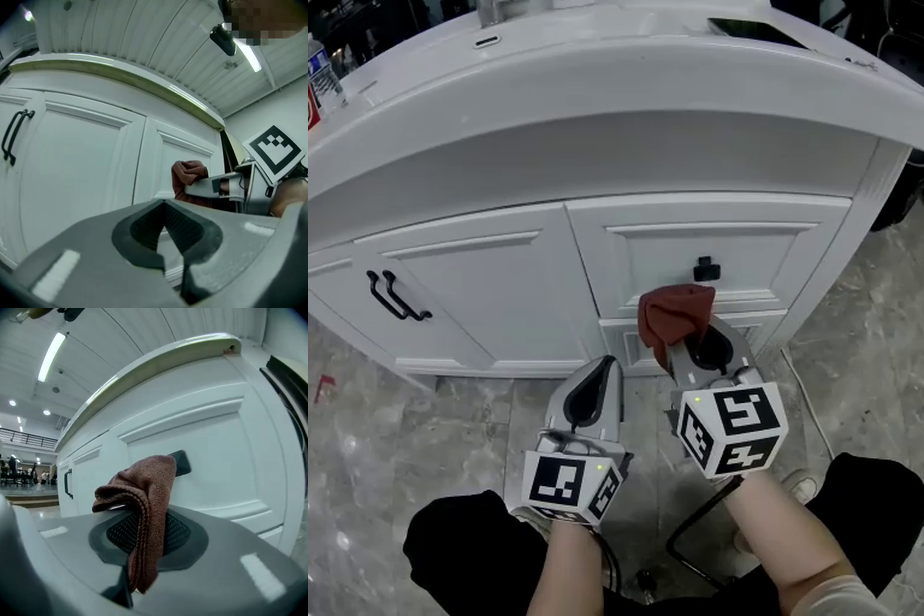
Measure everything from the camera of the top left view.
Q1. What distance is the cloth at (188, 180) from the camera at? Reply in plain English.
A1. From where the picture was taken, the cloth at (188, 180) is about 13.9 cm away.

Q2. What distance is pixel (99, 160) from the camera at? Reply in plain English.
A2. From where the picture was taken, pixel (99, 160) is about 16.1 cm away.

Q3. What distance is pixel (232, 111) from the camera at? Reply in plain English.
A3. From where the picture was taken, pixel (232, 111) is about 196.4 cm away.

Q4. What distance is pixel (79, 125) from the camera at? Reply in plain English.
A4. From where the picture was taken, pixel (79, 125) is about 15.9 cm away.

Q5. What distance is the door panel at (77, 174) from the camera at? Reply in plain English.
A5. From where the picture was taken, the door panel at (77, 174) is about 13.9 cm away.

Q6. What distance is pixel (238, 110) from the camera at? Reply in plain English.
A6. From where the picture was taken, pixel (238, 110) is about 178.3 cm away.

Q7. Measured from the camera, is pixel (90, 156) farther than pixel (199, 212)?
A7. Yep.

